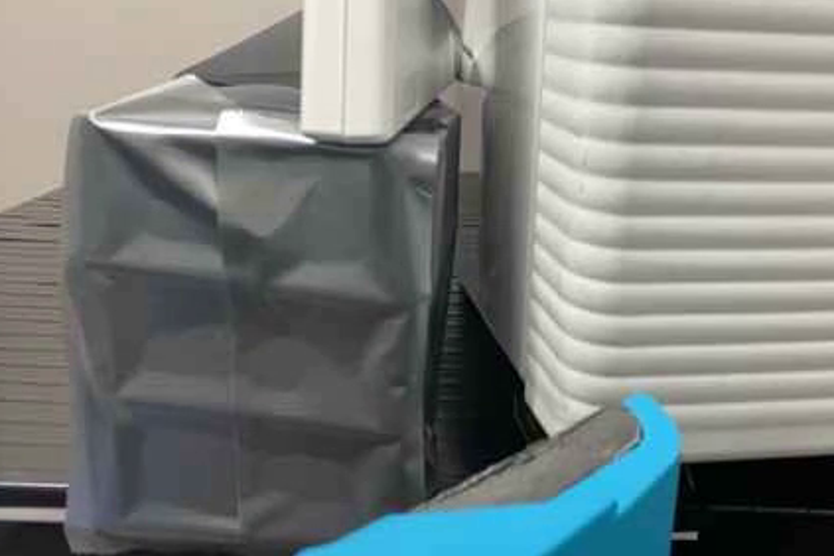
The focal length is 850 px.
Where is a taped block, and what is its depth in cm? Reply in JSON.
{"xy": [253, 330], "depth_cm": 21.1}
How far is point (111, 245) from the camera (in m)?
0.204
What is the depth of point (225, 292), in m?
0.208
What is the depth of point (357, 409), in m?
0.219
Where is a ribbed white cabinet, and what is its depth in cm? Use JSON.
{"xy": [823, 131], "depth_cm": 18.2}
